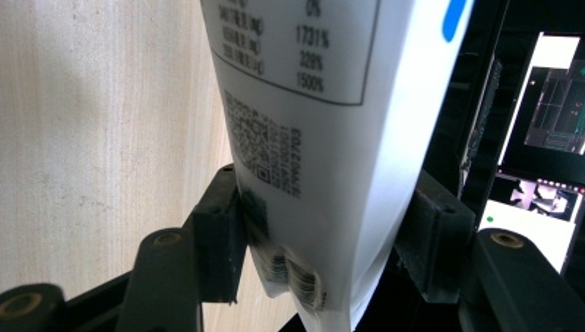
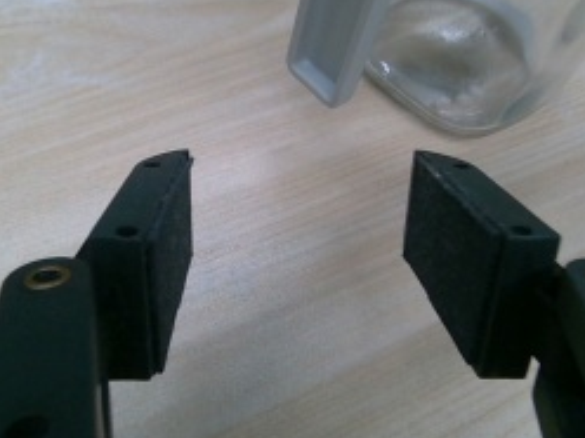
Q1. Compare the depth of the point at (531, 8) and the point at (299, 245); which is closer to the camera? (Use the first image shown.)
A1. The point at (299, 245) is nearer.

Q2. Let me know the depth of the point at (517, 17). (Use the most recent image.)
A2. Estimated at 13.3 cm.

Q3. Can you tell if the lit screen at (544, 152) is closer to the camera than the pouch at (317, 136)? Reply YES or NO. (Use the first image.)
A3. NO

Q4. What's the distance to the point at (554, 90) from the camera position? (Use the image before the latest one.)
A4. Looks like 132.5 cm.

